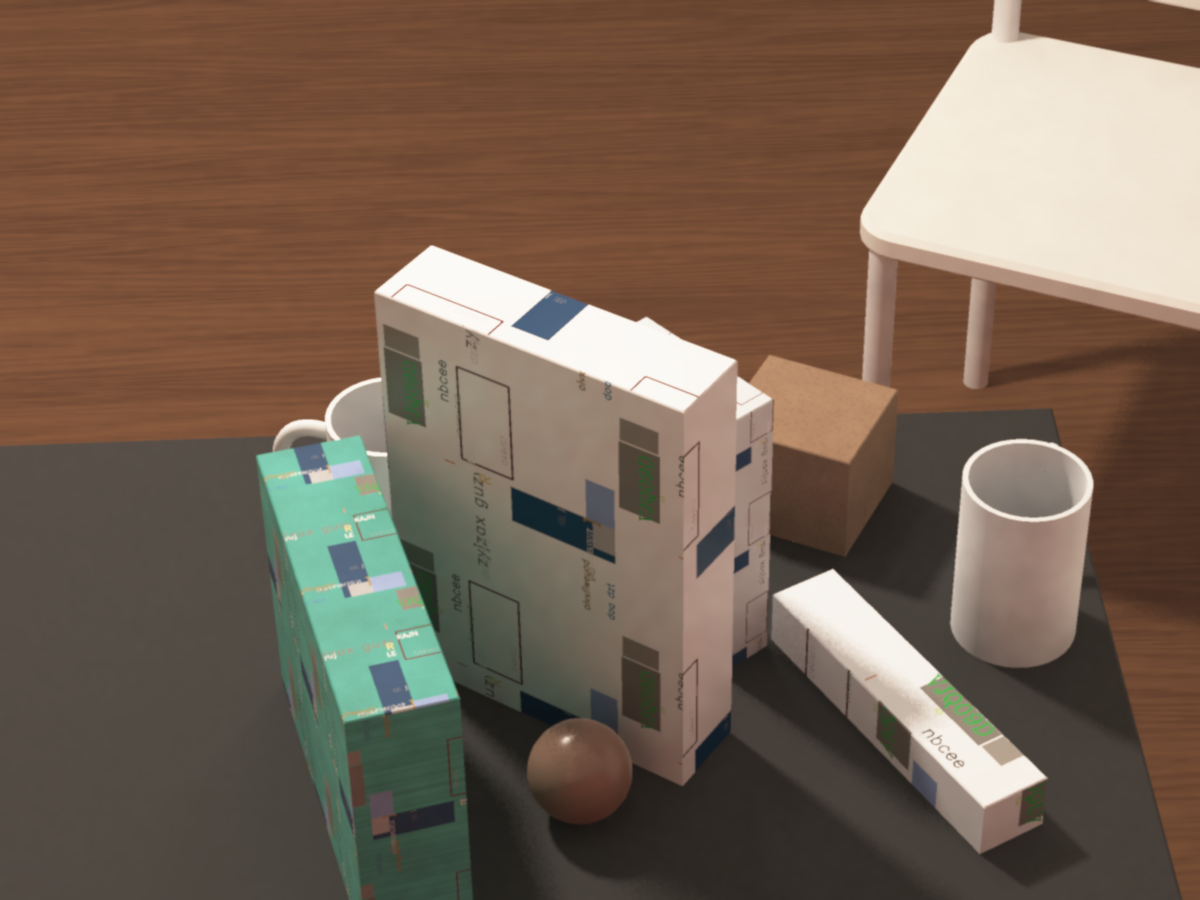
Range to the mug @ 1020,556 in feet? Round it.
approximately 5 feet
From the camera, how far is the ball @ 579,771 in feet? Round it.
approximately 5 feet
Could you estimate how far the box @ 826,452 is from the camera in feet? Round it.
approximately 5 feet
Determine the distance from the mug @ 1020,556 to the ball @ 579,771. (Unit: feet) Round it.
approximately 1 foot
